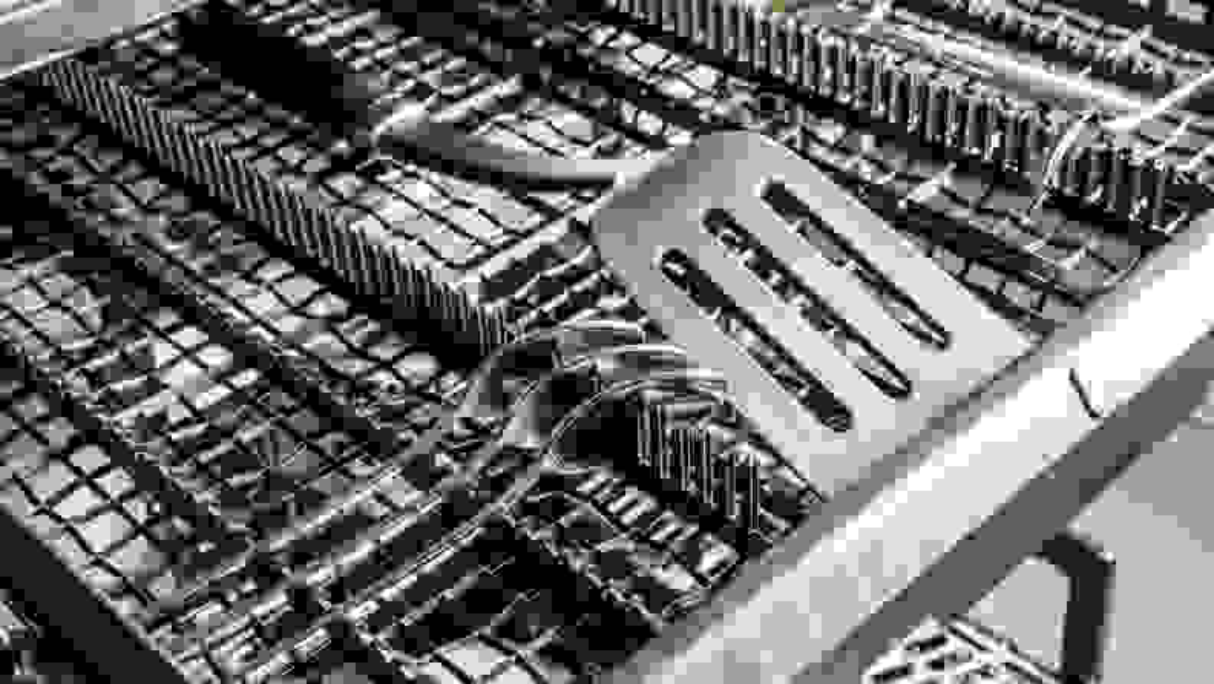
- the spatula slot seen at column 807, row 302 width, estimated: 0.6 centimeters
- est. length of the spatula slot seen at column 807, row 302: 6.9 centimeters
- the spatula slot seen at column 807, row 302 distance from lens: 60.2 centimeters
